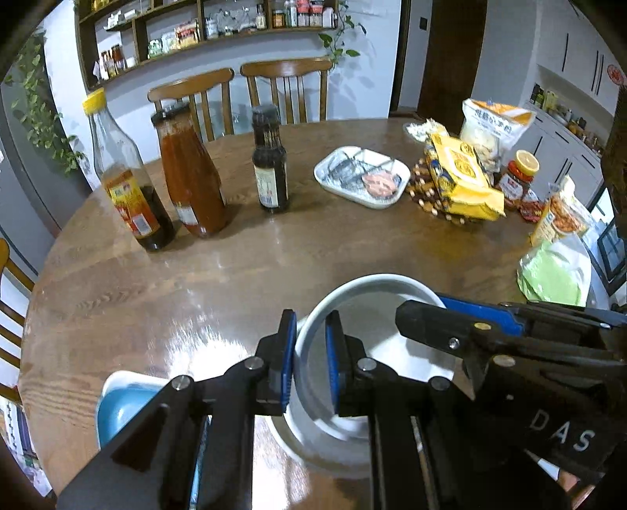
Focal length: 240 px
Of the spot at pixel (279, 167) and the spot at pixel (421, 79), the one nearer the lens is the spot at pixel (279, 167).
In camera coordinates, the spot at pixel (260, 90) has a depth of one hundred four centimetres.
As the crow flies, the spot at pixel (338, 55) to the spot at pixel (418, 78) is two hundred forty-eight centimetres.
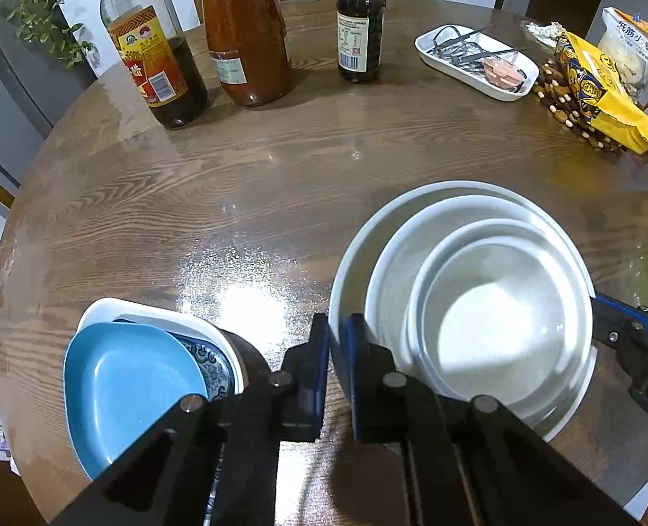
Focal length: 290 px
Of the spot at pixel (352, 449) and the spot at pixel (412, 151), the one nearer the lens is the spot at pixel (352, 449).
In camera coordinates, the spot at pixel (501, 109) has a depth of twenty-four centimetres.
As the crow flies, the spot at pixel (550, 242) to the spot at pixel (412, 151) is fourteen centimetres.
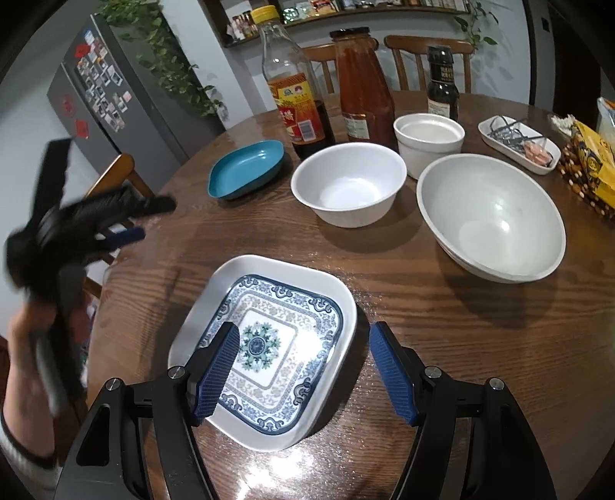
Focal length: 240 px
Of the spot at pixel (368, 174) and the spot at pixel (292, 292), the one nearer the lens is the spot at pixel (292, 292).
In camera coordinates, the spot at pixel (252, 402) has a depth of sixteen centimetres.
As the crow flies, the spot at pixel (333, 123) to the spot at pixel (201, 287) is thirty-eight centimetres.
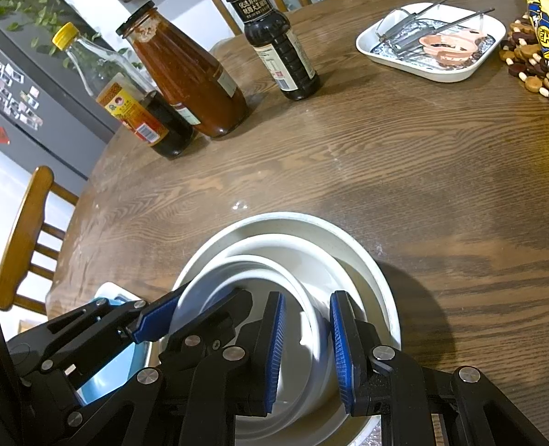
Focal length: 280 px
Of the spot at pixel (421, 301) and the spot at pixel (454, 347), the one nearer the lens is the spot at pixel (454, 347).
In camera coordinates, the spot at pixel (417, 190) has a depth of eighteen centimetres.
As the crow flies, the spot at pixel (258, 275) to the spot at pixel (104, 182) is fifty-three centimetres.
